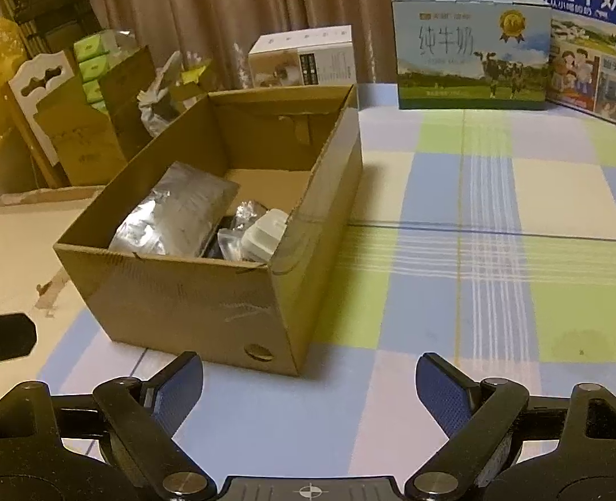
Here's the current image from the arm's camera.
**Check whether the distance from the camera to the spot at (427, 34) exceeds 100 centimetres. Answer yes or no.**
no

